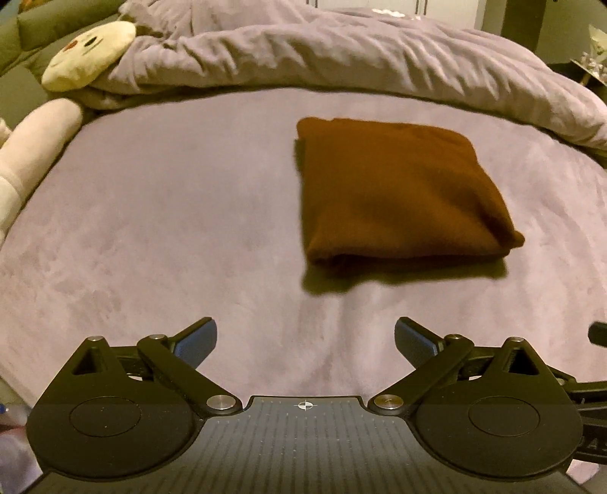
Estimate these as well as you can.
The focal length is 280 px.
Prompt: Depth check: is the bunched purple duvet at <341, 49> in front of the purple bed sheet at <170, 227> from the camera's point of view? True or false?
Response: false

Prompt: Length of the straight line joining the brown garment at <398, 189> and the purple bed sheet at <170, 227>?
Response: They're about 25.5 centimetres apart.

Prompt: Using depth, how far is the spot at pixel <433, 37> from the bunched purple duvet at <341, 49>?
Response: That's roughly 23.8 centimetres.

Prompt: 10 centimetres: is the brown garment at <398, 189> farther than that from the camera? True or false?
Response: true

Prompt: Distance of the spot at pixel <131, 289> from the lens?
Response: 26.2 centimetres, roughly.

Prompt: distance camera the spot at pixel <166, 378>
Response: The camera is 7.0 centimetres from the spot at pixel <166, 378>.

